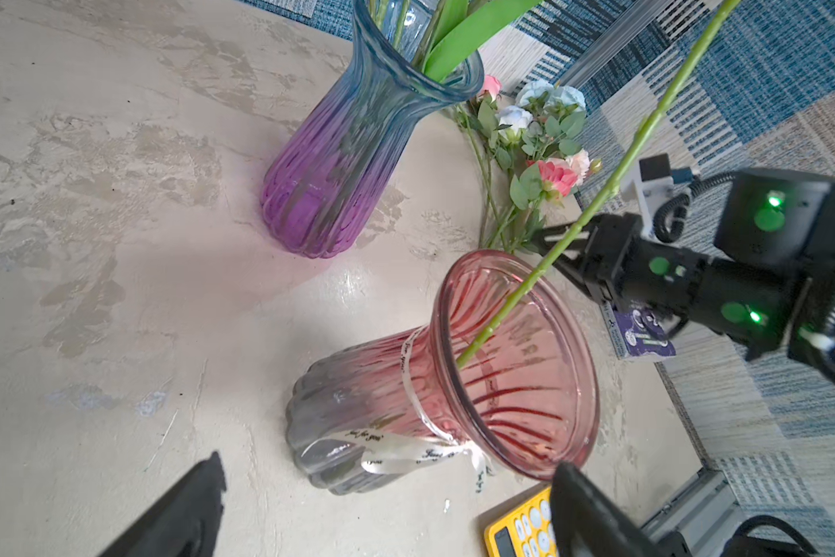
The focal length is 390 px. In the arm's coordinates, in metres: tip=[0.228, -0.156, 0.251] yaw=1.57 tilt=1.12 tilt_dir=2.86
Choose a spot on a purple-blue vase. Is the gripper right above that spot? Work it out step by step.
Purple-blue vase: at (330, 171)
Spot straight below the gripper: (211, 522)
Error right in the picture ~ 0.021 m
Error up in the picture ~ 0.221 m
Picture right, in the arm's axes = (cos(yaw), sin(yaw)) = (cos(1.57), sin(1.57)) = (0.001, 1.000)
Picture up, in the arm's axes = (-sin(yaw), cos(yaw)) = (-1.000, 0.001)
Move = error right * picture right + error up * picture up = 0.021 * (0.001, 1.000) + 0.221 * (-1.000, 0.001) = (-0.221, 0.021) m
Goal = tip + move = (0.228, -0.156) + (-0.221, 0.021) = (0.007, -0.135) m
Distance to move = sqrt((-0.221)**2 + 0.021**2) = 0.222 m
Lined up (within 0.02 m)? 0.222 >= 0.02, so no
